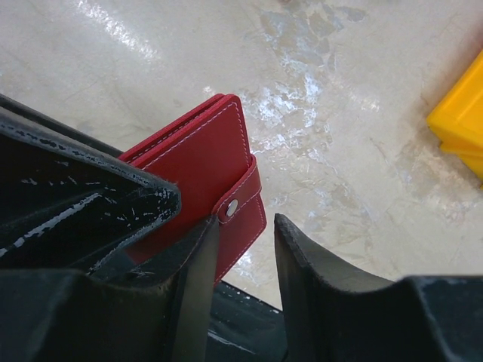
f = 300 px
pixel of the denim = not in this picture
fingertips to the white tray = white tray not found
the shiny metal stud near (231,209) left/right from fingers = left by 7 mm
